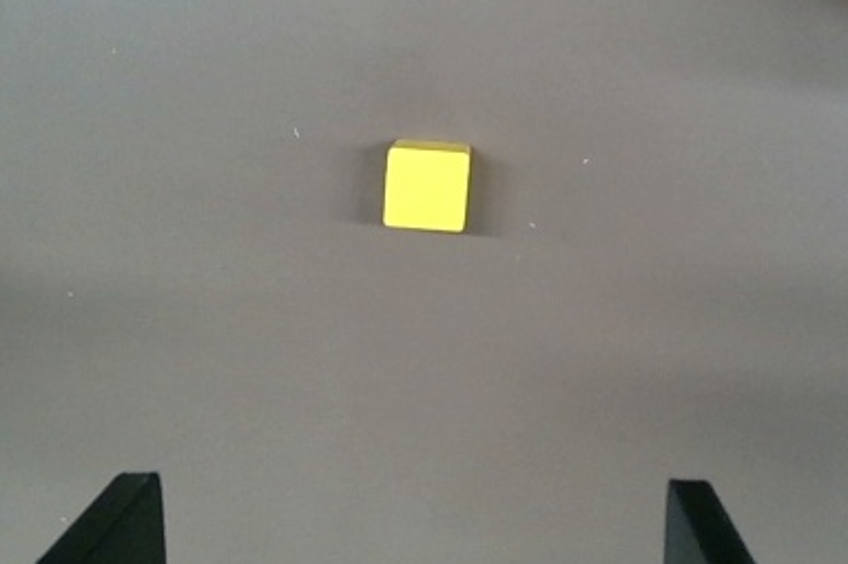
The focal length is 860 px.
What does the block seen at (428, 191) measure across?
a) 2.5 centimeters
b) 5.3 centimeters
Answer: b
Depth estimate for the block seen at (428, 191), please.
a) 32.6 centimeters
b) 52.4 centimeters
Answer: b
